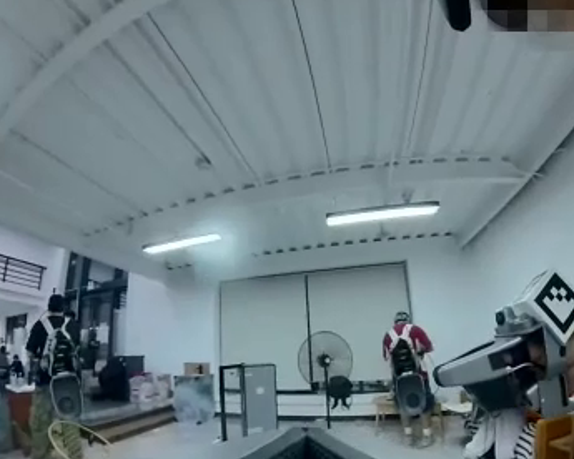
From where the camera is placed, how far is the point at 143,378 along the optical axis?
3563 millimetres

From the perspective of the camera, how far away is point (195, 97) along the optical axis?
5.757ft

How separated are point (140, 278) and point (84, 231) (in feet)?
7.318

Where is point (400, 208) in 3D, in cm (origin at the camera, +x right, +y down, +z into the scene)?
(113.7, -24.8, 247.3)

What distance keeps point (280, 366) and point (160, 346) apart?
2.539 meters

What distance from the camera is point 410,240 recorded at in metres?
4.051

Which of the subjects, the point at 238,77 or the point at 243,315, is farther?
the point at 243,315

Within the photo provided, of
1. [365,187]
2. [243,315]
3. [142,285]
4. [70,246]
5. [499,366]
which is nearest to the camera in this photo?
[499,366]

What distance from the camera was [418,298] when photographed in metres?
3.625

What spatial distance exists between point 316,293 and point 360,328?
3.193 feet

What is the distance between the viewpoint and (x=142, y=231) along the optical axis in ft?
10.364

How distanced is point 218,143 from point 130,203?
1488 mm

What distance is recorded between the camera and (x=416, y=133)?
207.6cm

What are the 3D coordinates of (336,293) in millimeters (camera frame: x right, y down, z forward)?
(867, 1087, 4186)

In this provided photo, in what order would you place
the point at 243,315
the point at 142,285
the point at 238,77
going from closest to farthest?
the point at 238,77 → the point at 243,315 → the point at 142,285

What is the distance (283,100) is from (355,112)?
0.545 metres

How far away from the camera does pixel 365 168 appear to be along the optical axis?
8.114 feet

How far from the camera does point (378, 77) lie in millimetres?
1641

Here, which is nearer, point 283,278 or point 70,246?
point 70,246

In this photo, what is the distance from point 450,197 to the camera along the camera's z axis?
2885 millimetres

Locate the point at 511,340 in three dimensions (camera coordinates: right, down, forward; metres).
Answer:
(0.245, 0.103, 0.195)

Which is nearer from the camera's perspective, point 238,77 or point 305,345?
point 238,77

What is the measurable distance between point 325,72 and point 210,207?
178.8 centimetres
